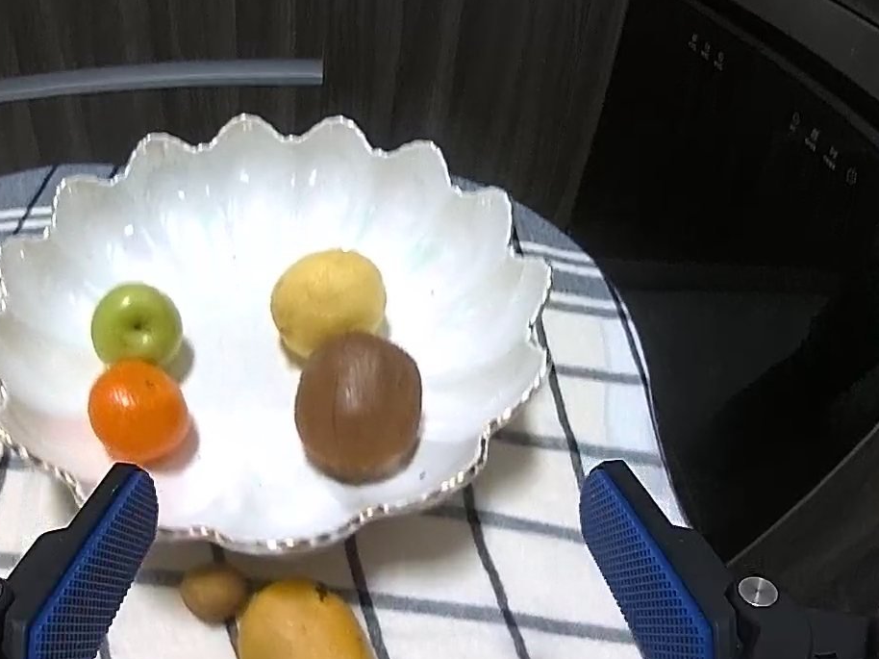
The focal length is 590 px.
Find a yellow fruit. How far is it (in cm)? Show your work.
Location: (329, 294)
Opposite edges: (272, 318), (380, 279)
Size in pixels = √((380 − 272)² + (318 − 279)²) = 115 px
True size ≈ 5.8 cm
Depth = focal length × true size / size in pixels = 590 × 5.8 / 115 = 29.8 cm
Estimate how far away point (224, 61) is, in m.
0.758
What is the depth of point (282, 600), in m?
0.199
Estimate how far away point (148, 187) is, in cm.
35.7
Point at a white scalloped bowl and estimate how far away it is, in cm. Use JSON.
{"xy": [212, 220], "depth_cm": 37.4}
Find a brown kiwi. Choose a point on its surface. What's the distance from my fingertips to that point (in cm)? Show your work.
Where the fingertips would meet: pixel (371, 467), depth ≈ 12.9 cm
Brown kiwi: pixel (361, 386), depth ≈ 24.8 cm
Ahead = object depth − fingertip depth = 24.8 − 12.9 = 11.9 cm
Right of the fingertips ≈ -0.3 cm
Down from the fingertips ≈ -0.2 cm
Distance = √(ahead² + right² + down²) = √(11.9² + (-0.3)² + (-0.2)²) = 11.9 cm
